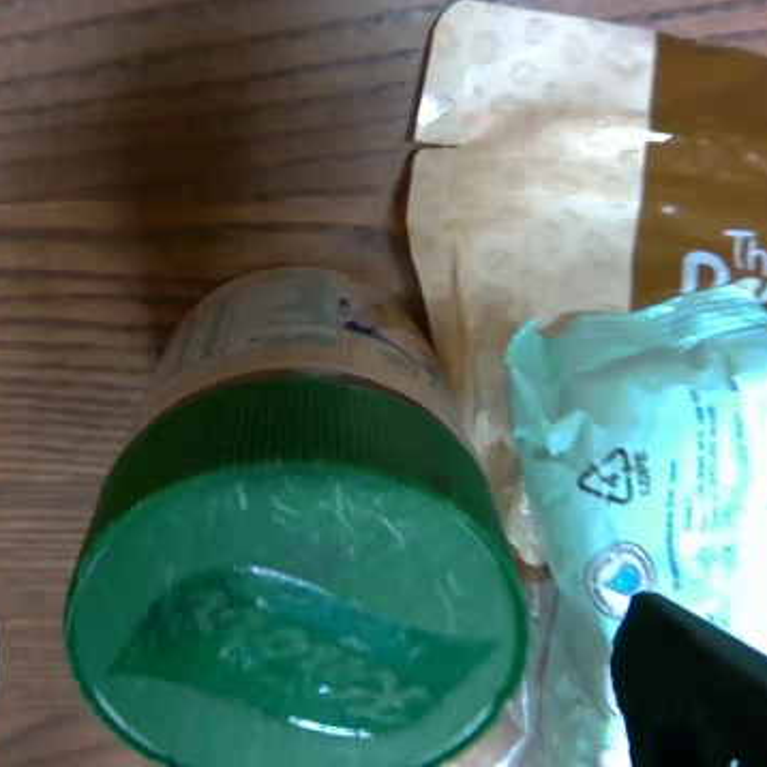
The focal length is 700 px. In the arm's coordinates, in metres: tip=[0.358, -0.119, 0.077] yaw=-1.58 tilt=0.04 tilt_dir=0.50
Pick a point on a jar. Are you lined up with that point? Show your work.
Jar: at (296, 620)
Spot straight below the gripper: (280, 628)
Offset right in the picture: about 0.003 m
Offset up in the picture: about 0.003 m
Picture right, in the arm's axes = (cos(yaw), sin(yaw)) = (cos(-1.58), sin(-1.58)) = (-0.009, -1.000)
Picture up, in the arm's axes = (-sin(yaw), cos(yaw)) = (1.000, -0.009)
Move = offset right * picture right + offset up * picture up = 0.003 * (-0.009, -1.000) + 0.003 * (1.000, -0.009) = (0.003, -0.003) m
Goal = tip + move = (0.358, -0.119) + (0.003, -0.003) = (0.361, -0.122) m
Distance to move = sqrt(0.003^2 + (-0.003)^2) = 0.004 m
Lined up (within 0.02 m)? 0.004 < 0.02, so yes
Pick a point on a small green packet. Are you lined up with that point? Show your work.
Small green packet: at (716, 414)
Spot straight below the gripper: (280, 628)
Offset right in the picture: about 0.071 m
Offset up in the picture: about 0.020 m
Picture right, in the arm's axes = (cos(yaw), sin(yaw)) = (cos(-1.58), sin(-1.58)) = (-0.009, -1.000)
Picture up, in the arm's axes = (-sin(yaw), cos(yaw)) = (1.000, -0.009)
Move = offset right * picture right + offset up * picture up = 0.071 * (-0.009, -1.000) + 0.020 * (1.000, -0.009) = (0.019, -0.071) m
Goal = tip + move = (0.358, -0.119) + (0.019, -0.071) = (0.377, -0.190) m
Distance to move = sqrt(0.019^2 + (-0.071)^2) = 0.073 m
Lined up (within 0.02 m)? 0.073 >= 0.02, so no
